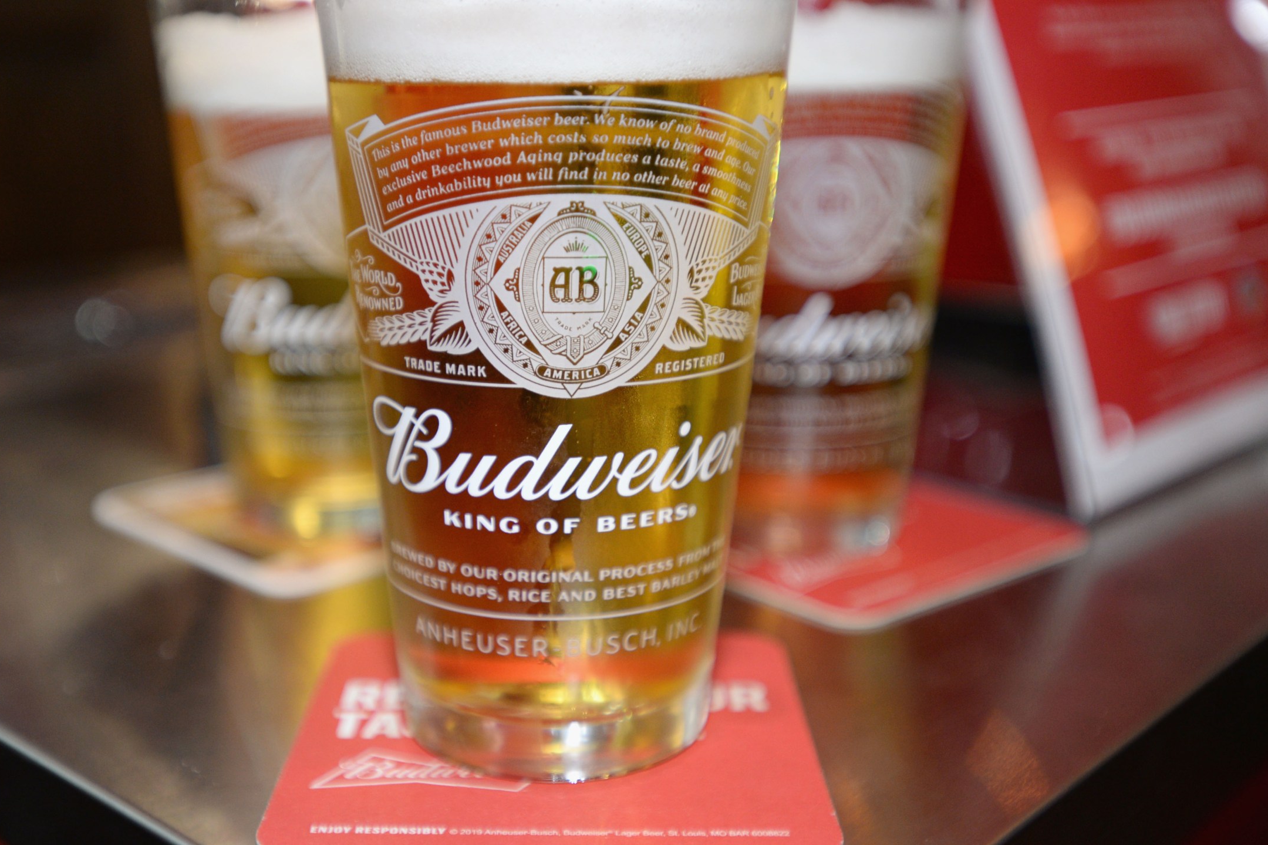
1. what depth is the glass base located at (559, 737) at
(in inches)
~12.9 inches.
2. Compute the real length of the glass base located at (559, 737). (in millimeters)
~56 millimeters.
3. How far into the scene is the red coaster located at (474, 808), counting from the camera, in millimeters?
~320 millimeters.
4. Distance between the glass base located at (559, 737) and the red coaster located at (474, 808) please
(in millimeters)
~21 millimeters.
